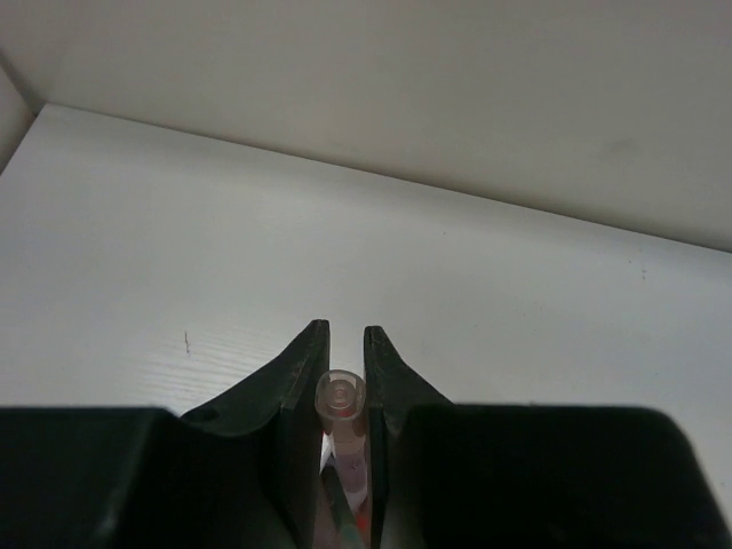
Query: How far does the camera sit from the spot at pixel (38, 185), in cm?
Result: Seen from the camera, the spot at pixel (38, 185) lies at a depth of 36.8 centimetres.
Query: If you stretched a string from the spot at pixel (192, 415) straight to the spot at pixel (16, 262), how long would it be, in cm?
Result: As the crow flies, the spot at pixel (192, 415) to the spot at pixel (16, 262) is 35.9 centimetres.
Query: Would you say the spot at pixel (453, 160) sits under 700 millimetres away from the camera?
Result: Yes
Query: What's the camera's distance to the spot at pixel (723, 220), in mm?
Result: The depth of the spot at pixel (723, 220) is 390 millimetres.
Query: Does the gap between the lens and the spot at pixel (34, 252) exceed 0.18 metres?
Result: Yes
